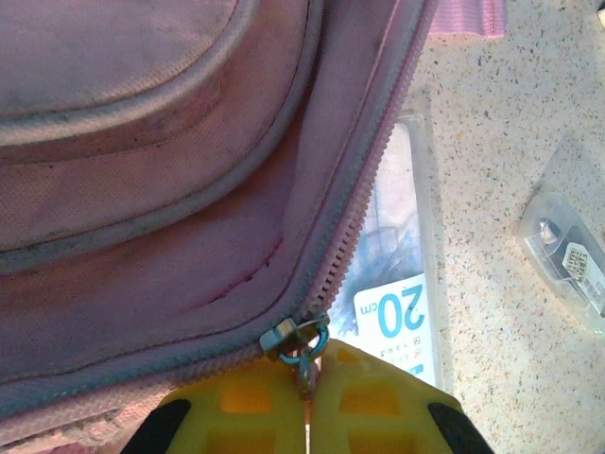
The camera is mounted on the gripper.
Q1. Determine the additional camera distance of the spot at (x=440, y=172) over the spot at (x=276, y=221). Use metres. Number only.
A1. 0.070

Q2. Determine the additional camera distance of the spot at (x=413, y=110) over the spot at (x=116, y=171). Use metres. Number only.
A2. 0.070

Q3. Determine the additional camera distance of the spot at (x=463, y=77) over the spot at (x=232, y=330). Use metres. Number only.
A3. 0.133

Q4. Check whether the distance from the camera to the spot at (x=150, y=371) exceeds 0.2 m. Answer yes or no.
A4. No.

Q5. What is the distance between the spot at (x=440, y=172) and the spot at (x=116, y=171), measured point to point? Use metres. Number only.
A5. 0.173

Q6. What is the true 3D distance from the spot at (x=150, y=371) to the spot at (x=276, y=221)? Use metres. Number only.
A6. 0.080

